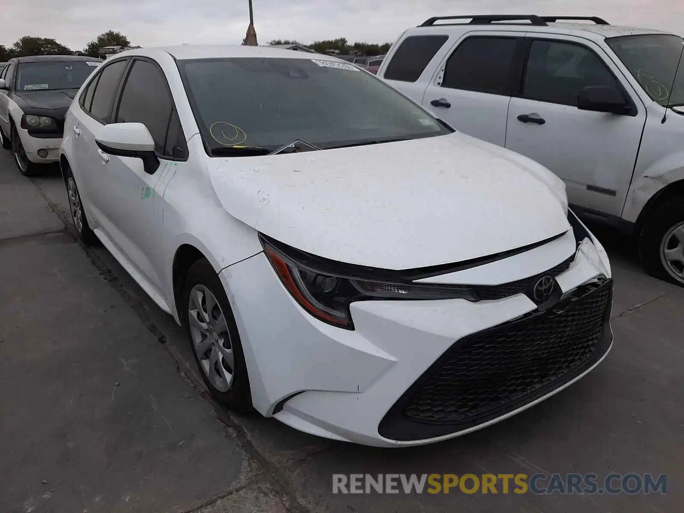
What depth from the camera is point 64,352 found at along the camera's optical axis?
10.5 feet

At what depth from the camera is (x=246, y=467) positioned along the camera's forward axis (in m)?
2.31

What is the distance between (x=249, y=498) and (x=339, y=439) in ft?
1.40

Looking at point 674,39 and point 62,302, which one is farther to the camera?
point 674,39

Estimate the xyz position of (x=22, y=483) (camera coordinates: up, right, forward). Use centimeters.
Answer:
(-90, -128, 224)

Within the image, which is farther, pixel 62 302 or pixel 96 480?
pixel 62 302

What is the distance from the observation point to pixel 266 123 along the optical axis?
288 cm

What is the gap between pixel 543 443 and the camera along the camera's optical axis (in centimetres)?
244

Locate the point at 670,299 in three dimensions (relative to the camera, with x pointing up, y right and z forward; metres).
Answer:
(-0.29, 2.23, 3.81)

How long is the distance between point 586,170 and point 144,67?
3239mm

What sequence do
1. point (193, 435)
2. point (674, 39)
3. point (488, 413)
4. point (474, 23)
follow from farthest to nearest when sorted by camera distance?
1. point (474, 23)
2. point (674, 39)
3. point (193, 435)
4. point (488, 413)

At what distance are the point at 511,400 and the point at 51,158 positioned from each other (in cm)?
714

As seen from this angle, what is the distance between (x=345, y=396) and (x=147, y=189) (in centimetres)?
163

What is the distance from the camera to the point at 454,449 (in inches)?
94.9

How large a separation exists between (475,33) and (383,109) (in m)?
2.47

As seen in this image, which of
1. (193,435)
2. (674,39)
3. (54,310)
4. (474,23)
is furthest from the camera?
(474,23)

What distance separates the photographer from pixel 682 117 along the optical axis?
12.5 ft

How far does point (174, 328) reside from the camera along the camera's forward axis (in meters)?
3.48

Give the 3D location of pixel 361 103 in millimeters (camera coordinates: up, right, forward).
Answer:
(902, 114, 3303)

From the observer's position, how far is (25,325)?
11.5ft

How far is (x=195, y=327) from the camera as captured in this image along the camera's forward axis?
273 centimetres

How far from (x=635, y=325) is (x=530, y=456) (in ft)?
5.12

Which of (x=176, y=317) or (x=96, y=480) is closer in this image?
(x=96, y=480)
